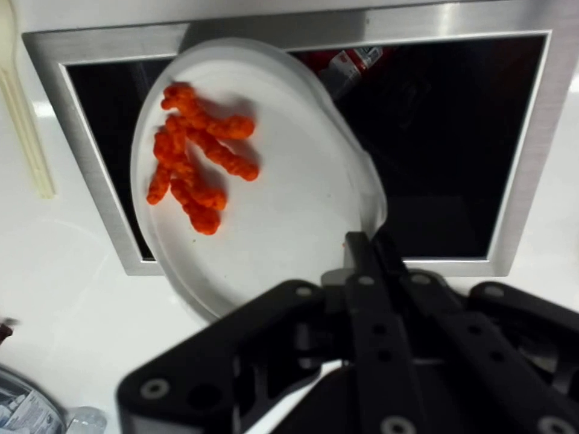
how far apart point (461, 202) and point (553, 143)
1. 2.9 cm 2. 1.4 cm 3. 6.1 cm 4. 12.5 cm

3

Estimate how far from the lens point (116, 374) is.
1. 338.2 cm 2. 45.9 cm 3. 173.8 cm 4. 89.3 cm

2

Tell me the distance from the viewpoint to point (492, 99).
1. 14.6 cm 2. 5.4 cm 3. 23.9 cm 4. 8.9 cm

3

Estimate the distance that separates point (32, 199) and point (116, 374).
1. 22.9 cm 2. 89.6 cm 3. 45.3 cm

1

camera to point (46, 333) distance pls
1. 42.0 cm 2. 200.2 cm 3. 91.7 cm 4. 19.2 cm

1

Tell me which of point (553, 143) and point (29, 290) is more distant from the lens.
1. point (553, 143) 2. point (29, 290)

2

